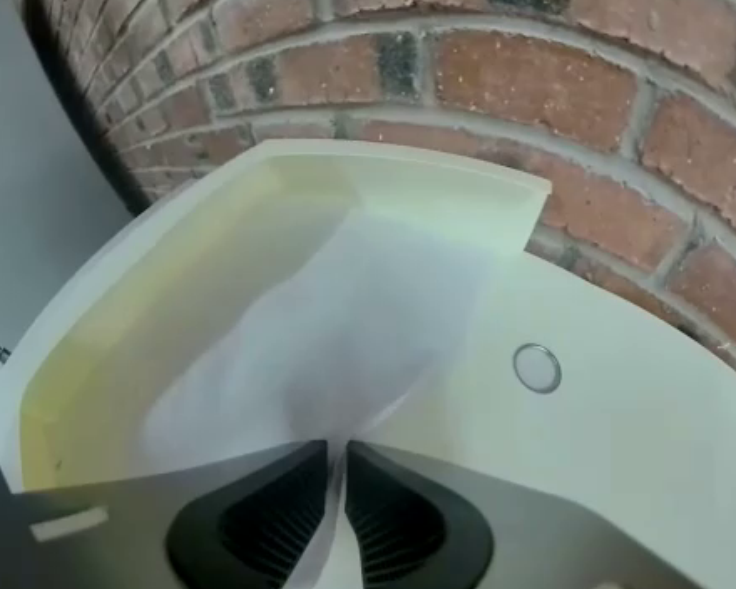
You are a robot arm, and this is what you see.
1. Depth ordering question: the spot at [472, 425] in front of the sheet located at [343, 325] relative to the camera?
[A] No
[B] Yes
[B] Yes
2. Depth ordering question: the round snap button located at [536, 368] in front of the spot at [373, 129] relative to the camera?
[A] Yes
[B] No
[A] Yes
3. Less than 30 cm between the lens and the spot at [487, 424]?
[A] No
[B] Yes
[B] Yes
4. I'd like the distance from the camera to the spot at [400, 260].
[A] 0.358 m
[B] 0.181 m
[B] 0.181 m
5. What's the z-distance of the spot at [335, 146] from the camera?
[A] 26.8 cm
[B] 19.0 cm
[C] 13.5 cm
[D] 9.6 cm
[B] 19.0 cm
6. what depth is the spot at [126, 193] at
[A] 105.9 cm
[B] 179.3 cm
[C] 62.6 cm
[C] 62.6 cm
